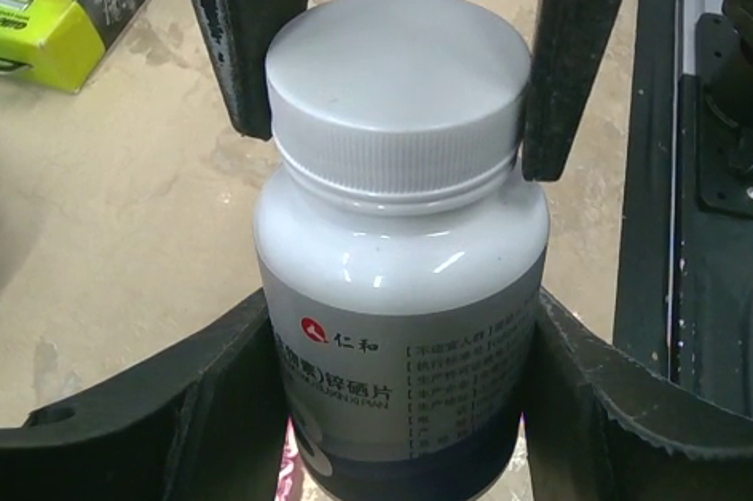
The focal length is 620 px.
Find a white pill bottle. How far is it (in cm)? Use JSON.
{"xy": [401, 281], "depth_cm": 8.9}
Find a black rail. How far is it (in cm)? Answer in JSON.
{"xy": [653, 185], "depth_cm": 45.8}
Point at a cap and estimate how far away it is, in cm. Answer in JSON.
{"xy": [398, 90], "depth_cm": 8.4}
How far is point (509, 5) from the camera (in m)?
0.545
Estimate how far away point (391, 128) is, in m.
0.078
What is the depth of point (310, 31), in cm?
9.3
